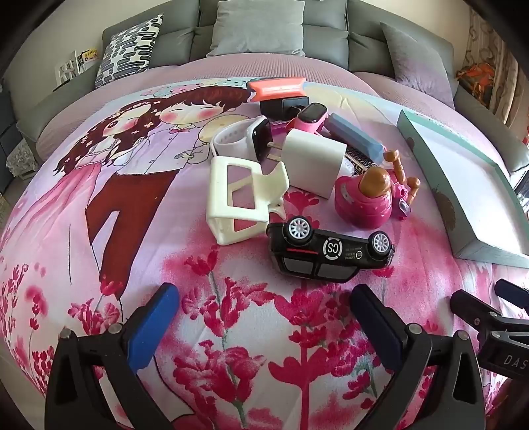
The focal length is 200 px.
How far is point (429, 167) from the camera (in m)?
0.159
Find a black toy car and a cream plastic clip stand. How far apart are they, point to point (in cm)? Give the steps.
Black toy car: at (302, 251), depth: about 9.2 cm
Cream plastic clip stand: at (268, 187), depth: about 12.0 cm
Difference in the image plane: about 3.8 cm
Depth difference = 12.0 - 9.2 = 2.8 cm
Total distance = sqrt(difference in the image plane^2 + depth difference^2) = sqrt(3.8^2 + 2.8^2) = 4.7 cm
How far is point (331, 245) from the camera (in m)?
0.093
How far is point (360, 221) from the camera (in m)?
0.111
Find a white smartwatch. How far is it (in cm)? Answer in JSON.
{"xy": [245, 139], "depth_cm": 14.9}
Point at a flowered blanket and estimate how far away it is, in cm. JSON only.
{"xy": [260, 348], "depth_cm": 8.7}
